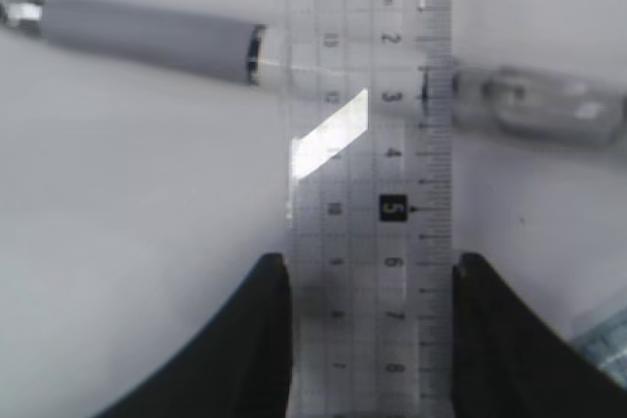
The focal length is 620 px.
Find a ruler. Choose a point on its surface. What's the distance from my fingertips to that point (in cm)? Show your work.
Where the fingertips would meet: at (368, 272), depth ≈ 12.1 cm
Ruler: at (368, 154), depth ≈ 11.4 cm
Forward = object depth - fingertip depth = 11.4 - 12.1 = -0.7 cm
Right of the fingertips ≈ 0.0 cm
Down from the fingertips ≈ -2.3 cm
Total distance = √(forward² + right² + down²) = √((-0.7)² + 0.0² + (-2.3)²) = 2.4 cm
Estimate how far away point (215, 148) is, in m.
0.12
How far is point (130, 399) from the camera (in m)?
0.07
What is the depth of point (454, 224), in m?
0.12
